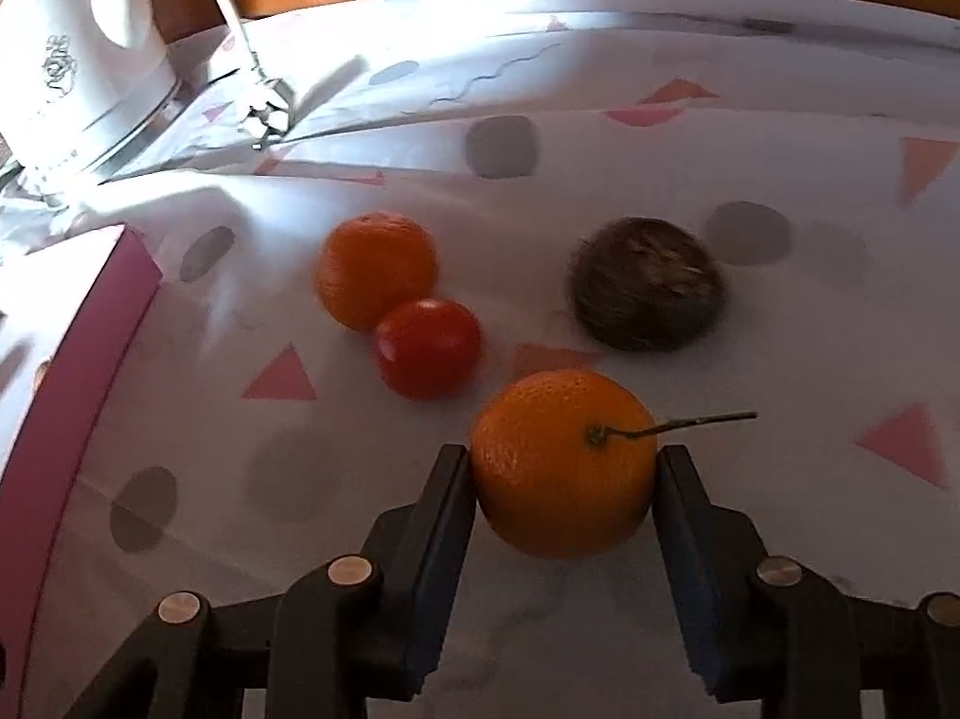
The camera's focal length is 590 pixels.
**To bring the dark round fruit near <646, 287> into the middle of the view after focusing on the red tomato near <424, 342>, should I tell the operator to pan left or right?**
right

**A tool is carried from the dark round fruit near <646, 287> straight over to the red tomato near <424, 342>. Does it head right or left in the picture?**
left

